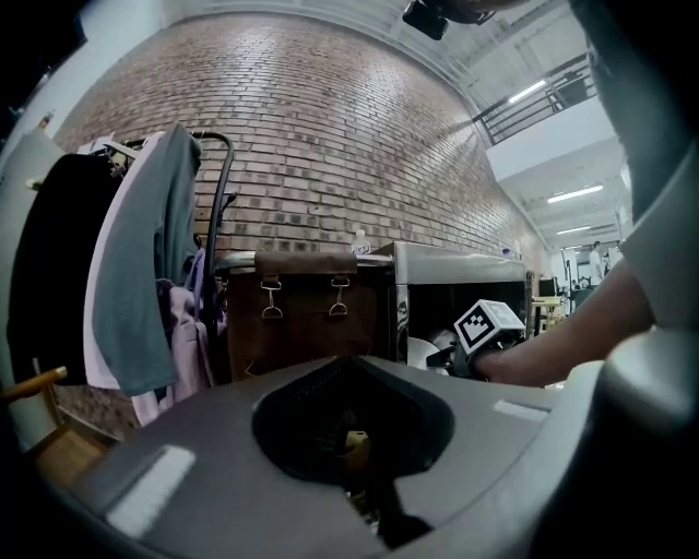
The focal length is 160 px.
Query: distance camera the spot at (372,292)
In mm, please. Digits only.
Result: 304
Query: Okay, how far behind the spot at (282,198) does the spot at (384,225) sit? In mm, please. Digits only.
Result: 199
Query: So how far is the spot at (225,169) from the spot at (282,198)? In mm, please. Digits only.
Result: 284
